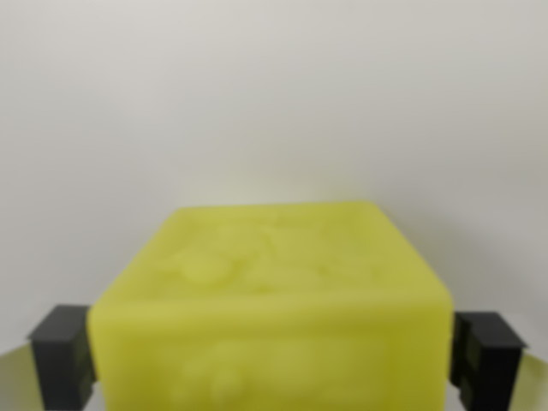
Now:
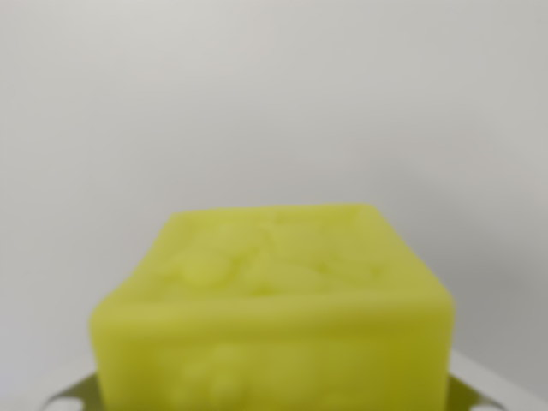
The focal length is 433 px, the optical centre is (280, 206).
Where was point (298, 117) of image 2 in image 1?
[330, 173]
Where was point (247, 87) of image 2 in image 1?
[192, 94]
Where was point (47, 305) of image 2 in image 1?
out of view
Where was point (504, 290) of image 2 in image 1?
out of view
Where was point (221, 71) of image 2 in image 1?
[116, 48]
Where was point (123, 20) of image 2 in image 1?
out of view
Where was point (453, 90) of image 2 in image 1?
out of view
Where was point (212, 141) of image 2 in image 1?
[106, 233]
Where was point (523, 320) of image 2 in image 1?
out of view
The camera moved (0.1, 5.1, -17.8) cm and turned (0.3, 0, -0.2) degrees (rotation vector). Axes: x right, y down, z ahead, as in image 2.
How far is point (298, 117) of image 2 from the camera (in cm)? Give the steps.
Same point in image 1: (330, 173)
Lens distortion: small
With the camera's turn undone = (330, 173) rotated by (-0.3, 0, 0.2) degrees = (330, 175)
Shift in y = 175 - 117 = 58 px
Pixels from centre = 175 - 206 = -31 px
Depth = (focal length × move down - pixels from centre × move ahead) / shift = (433 × 5.1 - (-31) × (-17.8)) / 58 = (2208.3 - 551.8) / 58 = 1656.5 / 58 = 28.6 cm
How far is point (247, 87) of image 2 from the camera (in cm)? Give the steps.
Same point in image 1: (192, 94)
Lens distortion: small
With the camera's turn undone = (192, 94) rotated by (-0.3, 0, 0.2) degrees = (193, 96)
Shift in x = 193 - 247 = -54 px
Pixels from centre = 193 - 280 = -87 px
Depth = (focal length × move right - pixels from centre × move ahead) / shift = (433 × 0.1 - (-87) × (-17.8)) / (-54) = (43.3 - 1548.6) / (-54) = -1505.3 / (-54) = 27.9 cm
